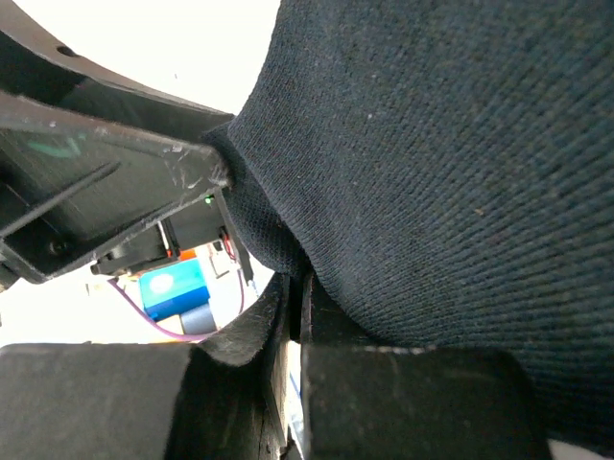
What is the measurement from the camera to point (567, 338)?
50 mm

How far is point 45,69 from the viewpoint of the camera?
0.453 feet

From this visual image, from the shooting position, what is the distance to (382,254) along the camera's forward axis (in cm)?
8.5

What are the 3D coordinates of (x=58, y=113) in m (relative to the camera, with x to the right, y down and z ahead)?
(-0.083, -0.037, 0.120)

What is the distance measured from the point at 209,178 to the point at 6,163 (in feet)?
0.231

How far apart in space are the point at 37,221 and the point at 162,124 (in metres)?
0.059

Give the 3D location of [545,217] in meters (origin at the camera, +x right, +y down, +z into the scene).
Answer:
(0.030, -0.001, 0.048)

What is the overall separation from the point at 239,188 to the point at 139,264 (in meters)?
0.333

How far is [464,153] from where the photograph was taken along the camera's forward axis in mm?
56

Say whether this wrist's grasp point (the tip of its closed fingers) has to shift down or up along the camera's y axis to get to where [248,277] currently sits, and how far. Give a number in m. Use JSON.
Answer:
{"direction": "down", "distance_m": 0.038}

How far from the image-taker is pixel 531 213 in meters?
0.049

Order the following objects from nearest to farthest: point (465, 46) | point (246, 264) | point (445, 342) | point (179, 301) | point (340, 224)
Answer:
point (465, 46) < point (445, 342) < point (340, 224) < point (246, 264) < point (179, 301)

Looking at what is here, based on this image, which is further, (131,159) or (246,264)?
(246,264)

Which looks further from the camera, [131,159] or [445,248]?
[131,159]

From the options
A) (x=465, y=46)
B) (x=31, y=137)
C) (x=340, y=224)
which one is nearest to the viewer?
(x=465, y=46)

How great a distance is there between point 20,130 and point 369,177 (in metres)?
0.115

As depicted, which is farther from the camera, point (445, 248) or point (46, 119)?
point (46, 119)

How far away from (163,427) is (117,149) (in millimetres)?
113

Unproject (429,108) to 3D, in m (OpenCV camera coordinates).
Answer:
(0.018, -0.019, 0.059)

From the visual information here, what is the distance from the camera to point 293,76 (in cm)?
8.5

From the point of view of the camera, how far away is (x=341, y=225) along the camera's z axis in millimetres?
98

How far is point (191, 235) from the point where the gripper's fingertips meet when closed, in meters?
0.338

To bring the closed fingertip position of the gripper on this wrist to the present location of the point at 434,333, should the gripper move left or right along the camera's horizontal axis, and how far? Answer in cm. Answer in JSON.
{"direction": "right", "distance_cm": 3.0}

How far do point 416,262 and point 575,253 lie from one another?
32 mm

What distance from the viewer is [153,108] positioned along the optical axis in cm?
14.2

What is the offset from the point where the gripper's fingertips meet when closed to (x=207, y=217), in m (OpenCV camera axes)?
(-0.124, -0.032, 0.306)

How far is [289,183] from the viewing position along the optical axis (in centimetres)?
10.6
